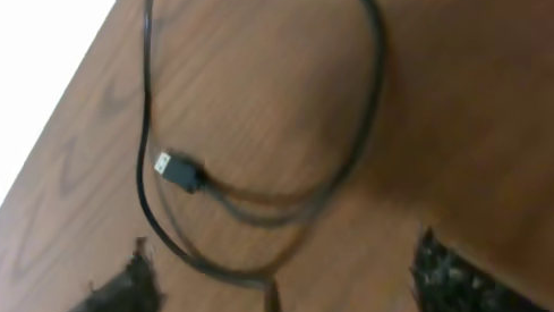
viewer distance to the spot at pixel (33, 209):
374mm
the spot at pixel (360, 142) camera depth:
157mm
the spot at pixel (150, 85) distance to camera:
264mm
distance camera to the spot at pixel (334, 119):
166mm
the spot at pixel (33, 77) camera distance:
339mm
